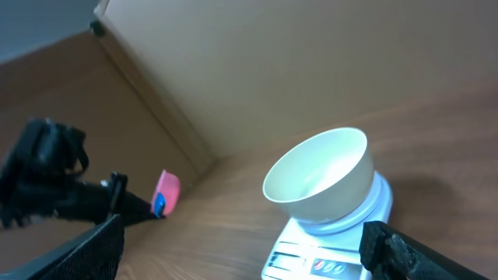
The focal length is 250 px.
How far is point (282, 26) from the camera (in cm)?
63.2
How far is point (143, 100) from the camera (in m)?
1.046
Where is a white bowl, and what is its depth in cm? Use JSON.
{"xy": [319, 178], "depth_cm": 43.5}
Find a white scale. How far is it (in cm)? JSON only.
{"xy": [315, 253], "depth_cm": 33.3}
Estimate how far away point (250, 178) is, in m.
0.741
